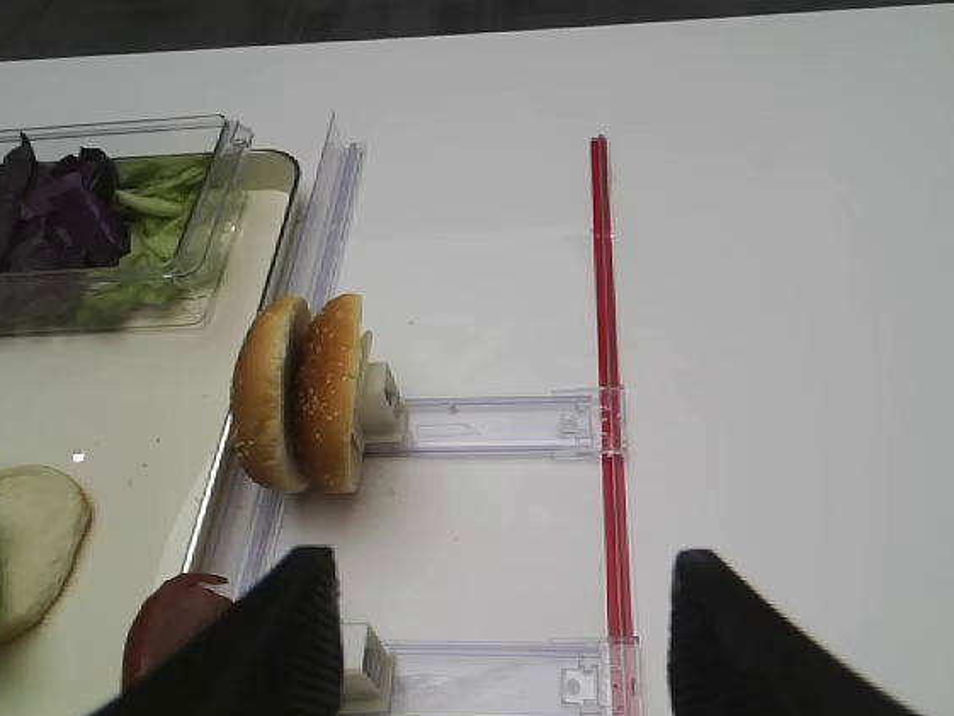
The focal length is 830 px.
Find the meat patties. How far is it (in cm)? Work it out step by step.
Location: (170, 621)
Opposite edges: (122, 655), (220, 577)
Span in the image = √((220 - 122)² + (655 - 577)²) = 125 px
Physical span ≈ 4.7 cm
Depth = focal length × physical span / span in the image = 830 × 4.7 / 125 = 31.2 cm
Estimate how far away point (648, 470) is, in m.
0.393
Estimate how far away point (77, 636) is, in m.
0.366
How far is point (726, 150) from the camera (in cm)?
53.1
